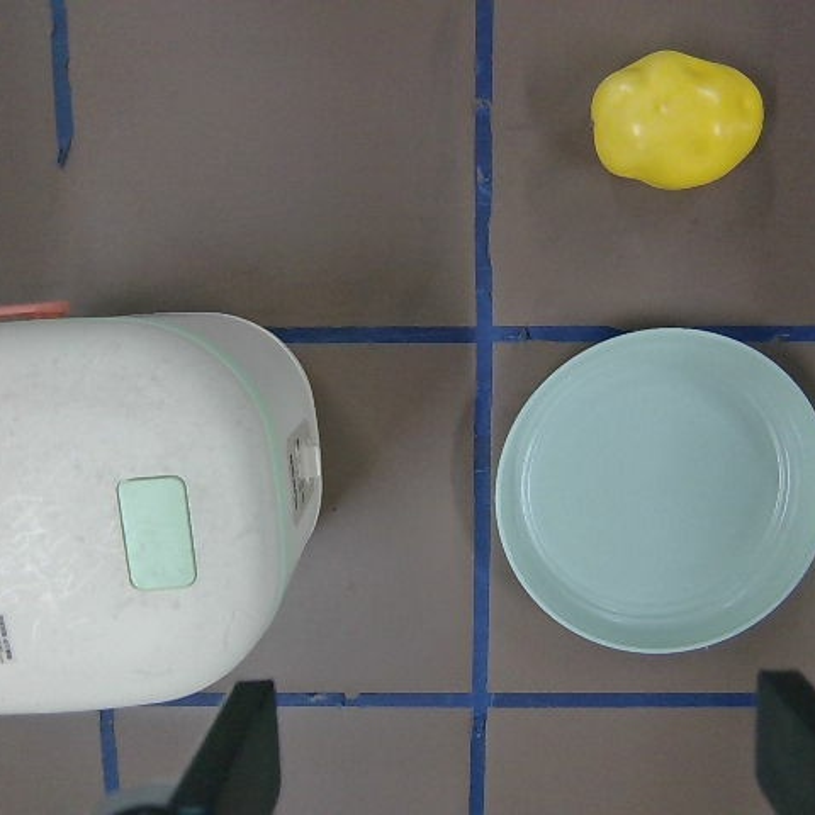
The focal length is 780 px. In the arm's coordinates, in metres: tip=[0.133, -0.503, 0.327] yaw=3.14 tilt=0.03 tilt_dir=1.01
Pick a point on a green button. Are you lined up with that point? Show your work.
Green button: pixel (153, 505)
Going straight down, the gripper lands at: (483, 436)
Gap right in the image ≈ -0.133 m
Gap up in the image ≈ 0.006 m (measured in the arm's xy plane; from this camera angle, the point appears below the landing spot)
Image right, in the arm's axes = (cos(yaw), sin(yaw)) = (cos(3.14), sin(3.14)) = (-1.000, 0.002)
Image up, in the arm's axes = (-sin(yaw), cos(yaw)) = (-0.002, -1.000)
Move = gap right * image right + gap up * image up = -0.133 * (-1.000, 0.002) + 0.006 * (-0.002, -1.000) = (0.133, -0.006) m
Target = tip + move = (0.133, -0.503) + (0.133, -0.006) = (0.266, -0.509) m
Length of the move = sqrt(0.133^2 + (-0.006)^2) = 0.133 m
Lined up (within 0.02 m)? 0.133 >= 0.02, so no
